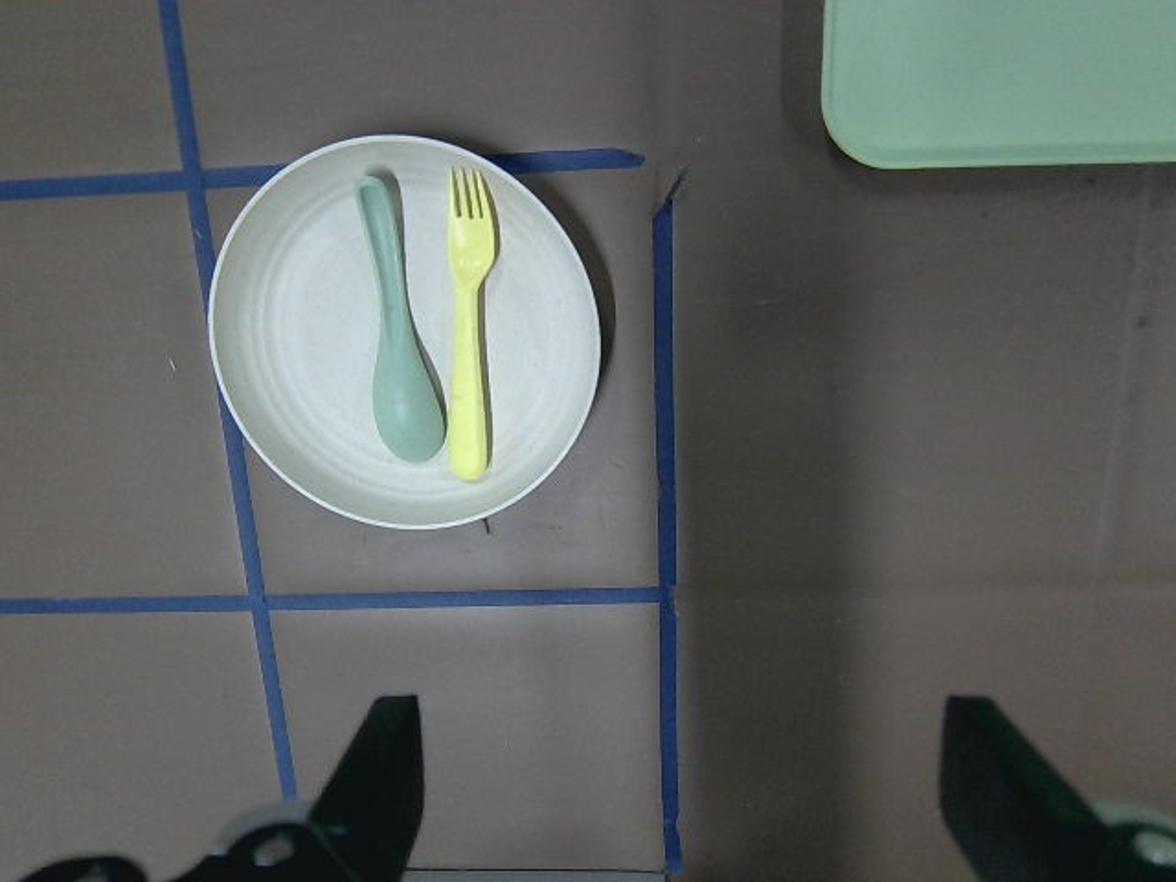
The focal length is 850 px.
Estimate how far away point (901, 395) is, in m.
0.45
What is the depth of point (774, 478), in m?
0.47
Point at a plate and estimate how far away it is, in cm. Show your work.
Pixel: (291, 304)
Endpoints: (404, 136), (404, 528)
Size in the image = 528 - 136 = 392 px
True size ≈ 20.4 cm
Distance from the camera = focal length * true size / size in the image = 850 * 20.4 / 392 = 44.2 cm
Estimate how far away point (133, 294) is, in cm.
46.0
